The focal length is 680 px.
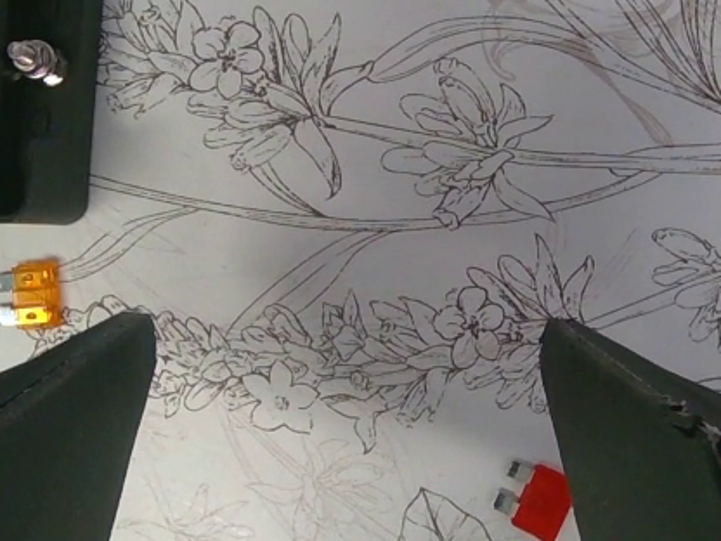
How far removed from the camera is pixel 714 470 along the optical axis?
8.0 cm

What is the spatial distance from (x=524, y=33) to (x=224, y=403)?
13.2 cm

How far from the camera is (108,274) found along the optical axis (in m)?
0.193

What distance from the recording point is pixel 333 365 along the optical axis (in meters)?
0.191

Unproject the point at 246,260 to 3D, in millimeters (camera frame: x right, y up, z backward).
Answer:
(-32, 3, -191)

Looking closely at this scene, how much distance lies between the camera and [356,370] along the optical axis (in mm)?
191

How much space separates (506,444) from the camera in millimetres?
190

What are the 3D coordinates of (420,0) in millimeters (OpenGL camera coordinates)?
(17, 75, -187)

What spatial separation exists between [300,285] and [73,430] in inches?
3.55

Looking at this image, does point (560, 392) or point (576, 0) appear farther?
point (576, 0)

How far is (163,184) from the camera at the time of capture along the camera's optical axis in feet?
0.627

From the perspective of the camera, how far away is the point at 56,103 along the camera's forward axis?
0.177 meters

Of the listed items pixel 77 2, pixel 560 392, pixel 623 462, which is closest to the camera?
pixel 623 462

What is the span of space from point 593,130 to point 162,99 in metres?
0.121

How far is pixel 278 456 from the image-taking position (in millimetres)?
193

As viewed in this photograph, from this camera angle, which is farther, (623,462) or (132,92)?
(132,92)

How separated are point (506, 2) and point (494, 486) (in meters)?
0.134

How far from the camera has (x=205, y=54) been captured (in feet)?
0.621

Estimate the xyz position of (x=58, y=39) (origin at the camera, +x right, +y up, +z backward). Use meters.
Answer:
(-0.079, 0.061, -0.175)

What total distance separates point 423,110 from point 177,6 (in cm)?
7.5

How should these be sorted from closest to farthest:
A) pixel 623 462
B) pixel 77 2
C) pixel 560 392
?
pixel 623 462 → pixel 560 392 → pixel 77 2

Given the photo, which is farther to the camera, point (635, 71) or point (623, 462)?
point (635, 71)
